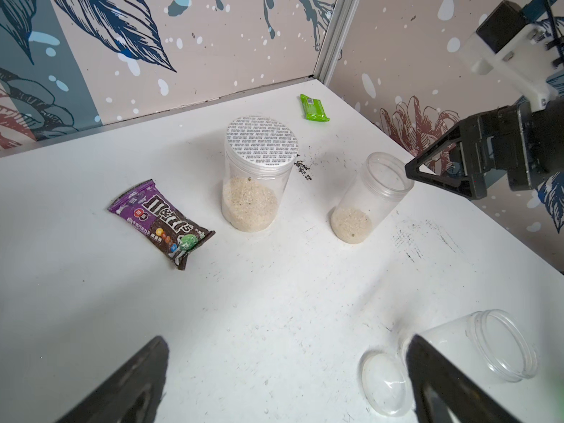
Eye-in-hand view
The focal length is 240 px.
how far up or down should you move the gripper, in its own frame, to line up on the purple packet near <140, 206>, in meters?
down: 0.045
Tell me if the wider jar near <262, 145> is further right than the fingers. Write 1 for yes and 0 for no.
0
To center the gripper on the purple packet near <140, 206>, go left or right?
left
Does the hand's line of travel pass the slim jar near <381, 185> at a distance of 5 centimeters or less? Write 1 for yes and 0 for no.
0
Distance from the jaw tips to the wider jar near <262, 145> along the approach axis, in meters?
0.204
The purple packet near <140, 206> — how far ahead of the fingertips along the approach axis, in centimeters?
20.9
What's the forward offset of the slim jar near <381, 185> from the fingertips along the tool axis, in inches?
8.0
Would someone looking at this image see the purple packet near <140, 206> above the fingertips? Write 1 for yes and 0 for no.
1
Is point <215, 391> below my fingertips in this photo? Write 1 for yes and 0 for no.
1
